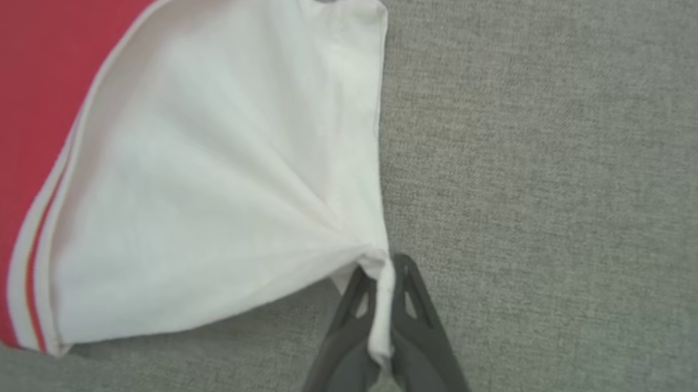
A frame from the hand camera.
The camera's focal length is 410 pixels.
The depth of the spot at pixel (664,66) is 13.5 cm.
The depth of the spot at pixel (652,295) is 12.2 cm.
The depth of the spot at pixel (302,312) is 13.8 cm.
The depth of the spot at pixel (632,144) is 13.2 cm.
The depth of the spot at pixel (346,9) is 14.7 cm.
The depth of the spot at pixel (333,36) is 14.6 cm.
